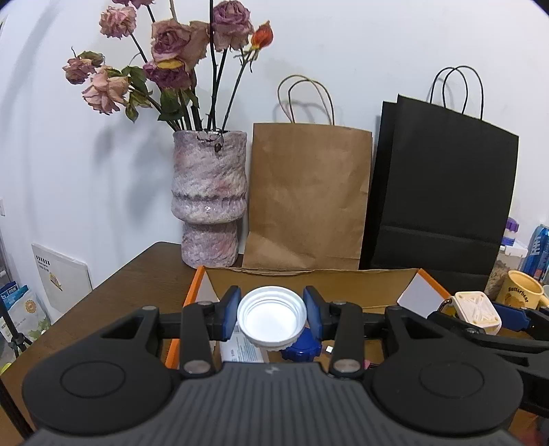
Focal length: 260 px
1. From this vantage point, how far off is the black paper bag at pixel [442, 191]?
33.0 centimeters
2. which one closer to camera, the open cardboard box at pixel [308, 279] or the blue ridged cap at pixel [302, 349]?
The blue ridged cap
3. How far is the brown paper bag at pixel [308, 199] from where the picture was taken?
41.5 centimeters
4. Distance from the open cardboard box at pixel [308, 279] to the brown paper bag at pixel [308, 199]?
13.8 centimeters
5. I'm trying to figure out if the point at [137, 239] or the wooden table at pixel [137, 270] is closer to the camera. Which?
The wooden table at pixel [137, 270]
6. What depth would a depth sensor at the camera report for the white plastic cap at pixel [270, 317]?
13.3 centimeters
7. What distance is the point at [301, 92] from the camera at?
42.1 centimeters
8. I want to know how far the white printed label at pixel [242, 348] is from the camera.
20.3 centimeters
